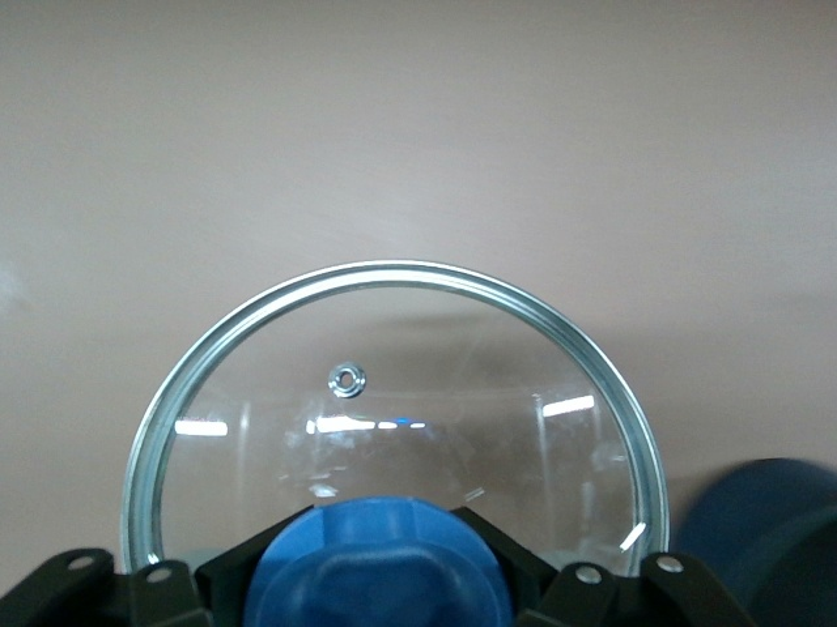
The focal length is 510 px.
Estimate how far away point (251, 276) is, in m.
0.343
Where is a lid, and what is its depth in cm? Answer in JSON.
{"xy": [428, 382], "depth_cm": 34.6}
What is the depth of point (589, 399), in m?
0.334
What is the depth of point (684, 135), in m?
0.332
